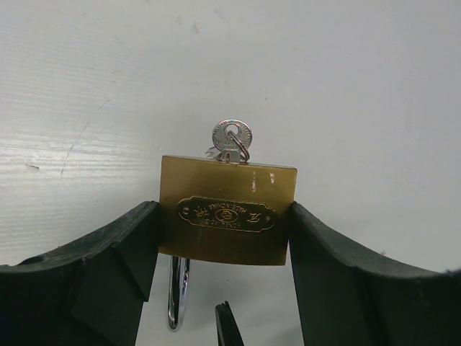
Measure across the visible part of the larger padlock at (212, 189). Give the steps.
True size ≈ 6.5 cm
Edges: (161, 185), (293, 197)
Size in pixels = sqrt((293 - 161)^2 + (197 - 185)^2) = 133 px
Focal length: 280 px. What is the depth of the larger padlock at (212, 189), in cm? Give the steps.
Depth = focal length * true size / size in pixels = 280 * 6.5 / 133 = 13.7 cm
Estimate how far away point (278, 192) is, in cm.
13.7
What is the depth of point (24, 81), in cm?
20.7
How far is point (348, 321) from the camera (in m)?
0.068
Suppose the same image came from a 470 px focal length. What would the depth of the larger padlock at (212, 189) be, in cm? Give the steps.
Depth = focal length * true size / size in pixels = 470 * 6.5 / 133 = 23.0 cm
